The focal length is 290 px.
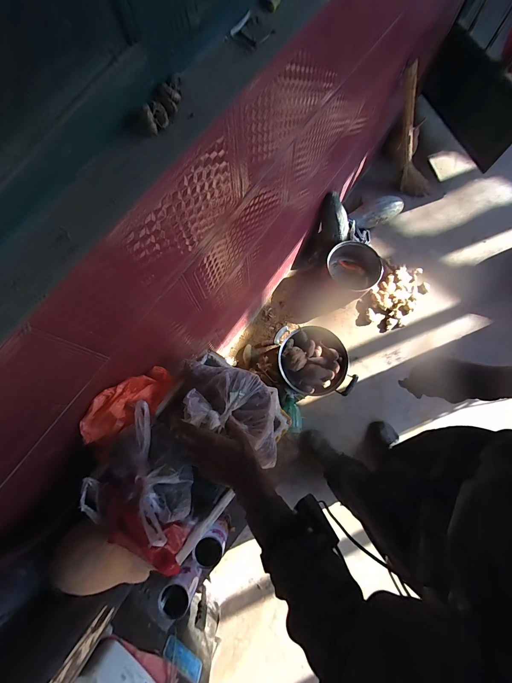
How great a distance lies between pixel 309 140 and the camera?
77.9 centimetres

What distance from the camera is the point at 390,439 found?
122.0 cm

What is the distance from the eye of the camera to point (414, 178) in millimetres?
1560

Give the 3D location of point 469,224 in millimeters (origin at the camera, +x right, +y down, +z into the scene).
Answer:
(1170, -643, 1578)

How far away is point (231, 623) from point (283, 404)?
0.81 meters

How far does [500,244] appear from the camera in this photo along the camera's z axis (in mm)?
1523

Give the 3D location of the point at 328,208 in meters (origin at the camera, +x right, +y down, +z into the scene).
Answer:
(0.298, -0.544, 1.179)

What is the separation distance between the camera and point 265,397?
1.968 ft

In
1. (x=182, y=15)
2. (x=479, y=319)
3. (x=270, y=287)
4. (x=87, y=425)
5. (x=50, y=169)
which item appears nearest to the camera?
(x=50, y=169)

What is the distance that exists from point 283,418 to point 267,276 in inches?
26.98

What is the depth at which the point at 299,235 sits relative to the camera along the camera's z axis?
1.23 m

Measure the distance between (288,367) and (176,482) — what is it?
0.68 metres

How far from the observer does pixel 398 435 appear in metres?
1.22

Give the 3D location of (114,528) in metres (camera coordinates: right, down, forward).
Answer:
(-0.246, 0.325, 0.501)

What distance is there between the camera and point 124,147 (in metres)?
0.36

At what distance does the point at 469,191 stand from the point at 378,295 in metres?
0.92

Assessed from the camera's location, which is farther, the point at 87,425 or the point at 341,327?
the point at 341,327

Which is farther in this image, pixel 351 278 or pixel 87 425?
pixel 351 278

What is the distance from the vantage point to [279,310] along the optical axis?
4.499 feet

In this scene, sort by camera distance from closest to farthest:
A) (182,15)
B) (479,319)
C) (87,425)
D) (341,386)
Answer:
(182,15) < (87,425) < (341,386) < (479,319)

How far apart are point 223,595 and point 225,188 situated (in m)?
1.30

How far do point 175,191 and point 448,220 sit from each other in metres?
1.71

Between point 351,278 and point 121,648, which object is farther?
point 351,278
